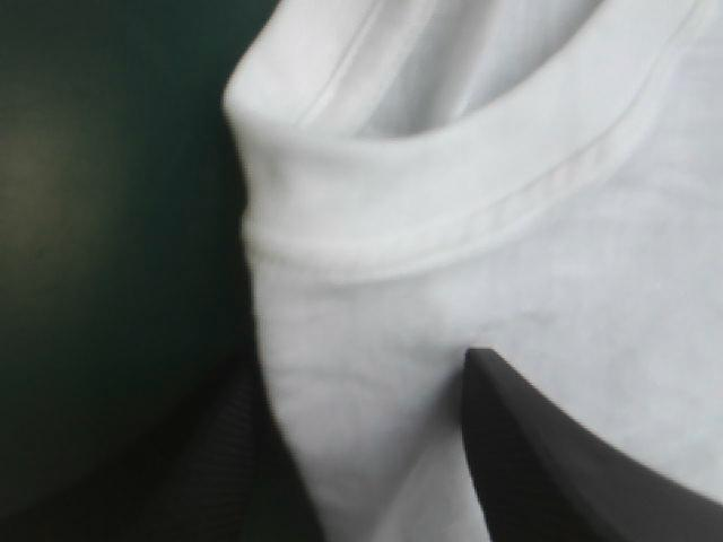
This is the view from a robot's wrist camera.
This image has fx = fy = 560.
The point at (237, 456) is how far from the camera? [mm] A rough figure will do. -> 100 mm
How far is the point at (38, 194) from where the picture was taken? [mm] A rough figure will do. -> 100 mm
the depth at the point at (83, 433)? [mm] A rough figure will do. -> 109 mm
